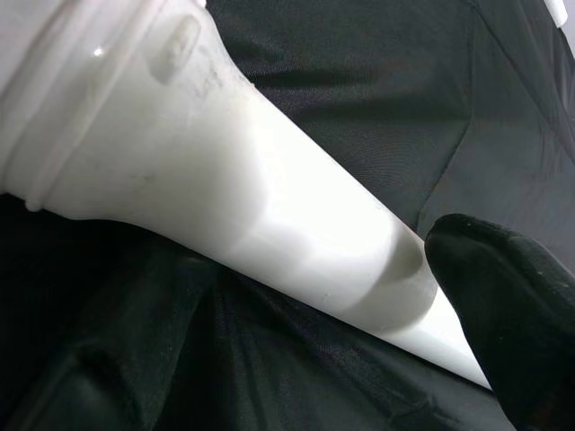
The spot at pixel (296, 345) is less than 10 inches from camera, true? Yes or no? Yes
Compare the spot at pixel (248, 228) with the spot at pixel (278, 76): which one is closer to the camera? The spot at pixel (248, 228)
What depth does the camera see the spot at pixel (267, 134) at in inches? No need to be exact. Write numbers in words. Three inches
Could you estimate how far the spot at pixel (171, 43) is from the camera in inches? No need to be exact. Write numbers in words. Two inches
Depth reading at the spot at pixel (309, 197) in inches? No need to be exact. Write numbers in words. Three inches
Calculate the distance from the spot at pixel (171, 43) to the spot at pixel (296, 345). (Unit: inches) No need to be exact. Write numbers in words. Three inches
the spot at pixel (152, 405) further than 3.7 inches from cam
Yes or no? No
